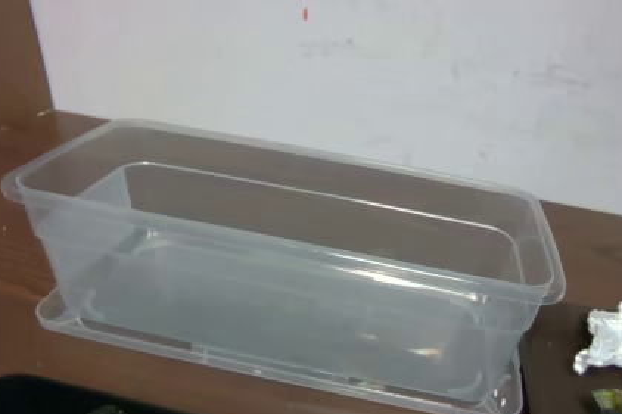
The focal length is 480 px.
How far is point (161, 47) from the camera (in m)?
0.593
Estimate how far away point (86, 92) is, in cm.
64.4
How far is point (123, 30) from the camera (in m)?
0.590
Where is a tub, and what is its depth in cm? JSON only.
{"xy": [296, 280], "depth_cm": 26.3}
